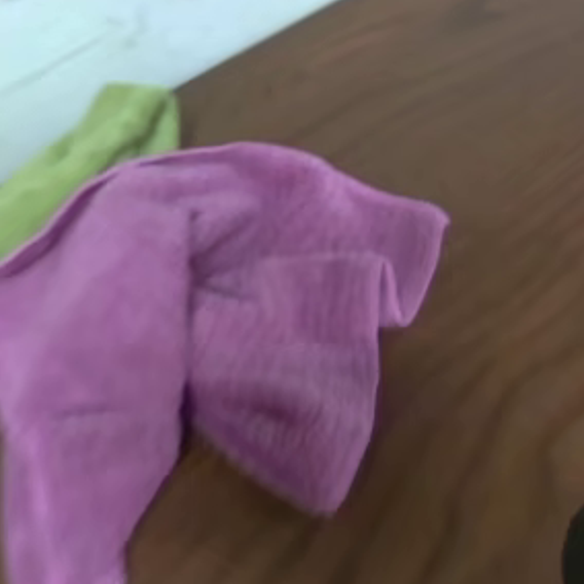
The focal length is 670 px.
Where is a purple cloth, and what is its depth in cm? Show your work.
Position in the image: (219, 274)
Edges: (5, 440), (440, 239)
Size in the image = sqrt((440 - 5)**2 + (440 - 239)**2) = 479 px
True size ~ 20.8 cm
Distance = focal length * true size / size in the image = 670 * 20.8 / 479 = 29.1 cm
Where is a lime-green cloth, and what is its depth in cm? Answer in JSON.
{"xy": [126, 130], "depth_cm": 35.7}
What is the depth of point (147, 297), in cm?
27.8
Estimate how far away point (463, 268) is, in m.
0.311
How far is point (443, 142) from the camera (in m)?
0.367
